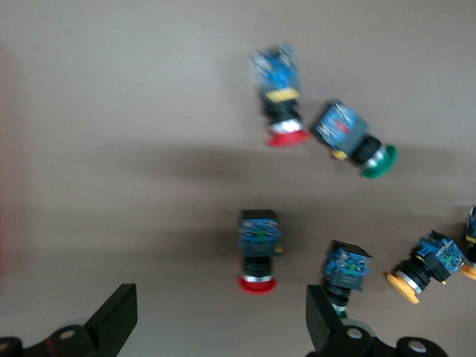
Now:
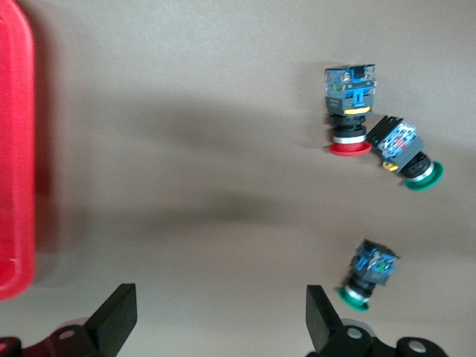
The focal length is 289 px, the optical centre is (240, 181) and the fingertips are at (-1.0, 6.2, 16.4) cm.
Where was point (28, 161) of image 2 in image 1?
out of view
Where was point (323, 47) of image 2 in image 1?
[245, 39]
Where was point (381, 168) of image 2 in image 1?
[332, 158]
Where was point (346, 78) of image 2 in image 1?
[263, 62]
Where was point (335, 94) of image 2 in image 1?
[261, 82]
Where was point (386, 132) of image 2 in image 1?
[325, 118]
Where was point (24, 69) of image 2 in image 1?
out of view
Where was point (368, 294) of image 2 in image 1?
[343, 301]
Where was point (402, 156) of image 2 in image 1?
[349, 142]
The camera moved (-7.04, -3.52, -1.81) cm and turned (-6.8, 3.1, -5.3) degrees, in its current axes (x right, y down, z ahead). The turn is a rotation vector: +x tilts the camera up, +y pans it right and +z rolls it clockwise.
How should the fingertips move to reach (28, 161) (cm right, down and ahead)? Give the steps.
Match in image 1: out of view, so can't triangulate
Depth by eye ≈ 22.2 cm
Right of the camera ≈ -16.5 cm
Down from the camera ≈ -1.6 cm
From the fingertips = (right, down, depth) - fingertips = (-16.5, -1.6, 22.2) - (-1.0, 6.2, 16.4) = (-15.5, -7.8, 5.8) cm
Is that point where the fingertips would close? no
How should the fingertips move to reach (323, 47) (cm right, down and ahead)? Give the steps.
Match in image 1: (245, 39)
Lens distortion: small
Without the rotation = (245, 39) rotated by (6.8, -3.1, 5.3) degrees = (245, -6)
Shift in x = 245 - 323 = -78 px
Pixels from centre = 245 - 240 = 5 px
Depth = (focal length × move right - pixels from centre × move ahead) / shift = (289 × (-7.04) - 5 × (-1.81)) / (-78) = (-2034.56 - (-9.05)) / (-78) = -2025.51 / (-78) = 26.0 cm
Right of the camera = (x - centre x) × depth / focal length = (323 - 240) × 26.0 / 289 = 7.5 cm
Down from the camera = (y - centre y) × depth / focal length = (47 - 181) × 26.0 / 289 = -12.1 cm
From the fingertips = (right, down, depth) - fingertips = (7.5, -12.1, 26.0) - (-1.0, 6.2, 16.4) = (8.5, -18.3, 9.6) cm
Is that point where the fingertips would close? no
